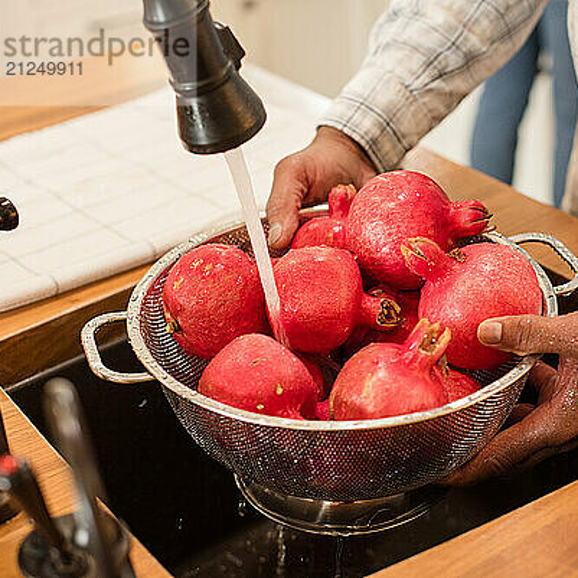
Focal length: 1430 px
- The pomegranate at [404, 221] — how wide is it in reality in centimeters? Use a full sentence.
- The width of the pomegranate at [404, 221] is 9.4 cm.
- The perforated metal bowl at [320, 443] is how far from the camera in centimeters? Use a full sentence.
- From the lens, the perforated metal bowl at [320, 443] is about 87.3 cm away.
- Depth reading at the pomegranate at [404, 221] in centimeters? Use a full sentence.
- The scene depth at the pomegranate at [404, 221] is 97.2 cm.
- What's the distance between the pomegranate at [404, 221] and the perforated metal bowl at [320, 443] in centimeters? Use a full sentence.
- As the crow flies, the pomegranate at [404, 221] to the perforated metal bowl at [320, 443] is 17.8 cm.
